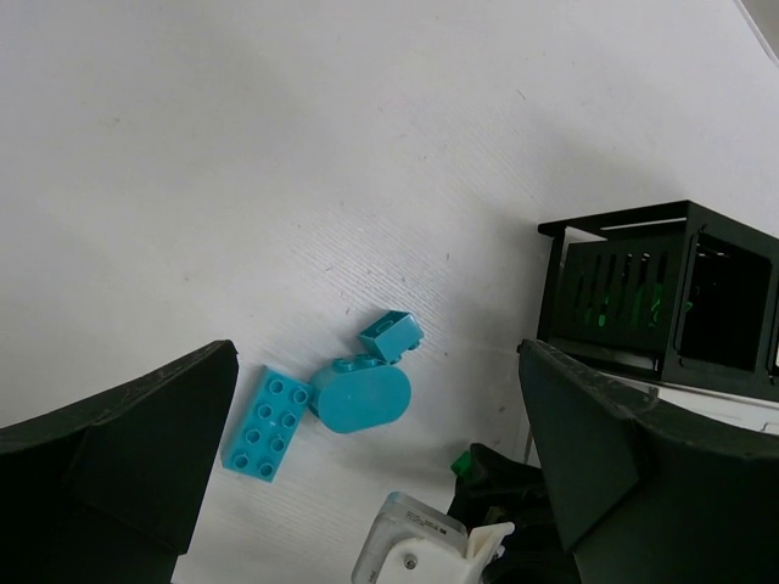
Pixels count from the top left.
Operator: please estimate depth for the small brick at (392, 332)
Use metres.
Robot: Approx. 0.307 metres.
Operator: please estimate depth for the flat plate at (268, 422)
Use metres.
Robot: Approx. 0.287 metres.
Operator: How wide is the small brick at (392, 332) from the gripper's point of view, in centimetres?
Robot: Approx. 3.7 centimetres.
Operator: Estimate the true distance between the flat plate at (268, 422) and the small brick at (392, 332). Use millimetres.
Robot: Approx. 94 millimetres.
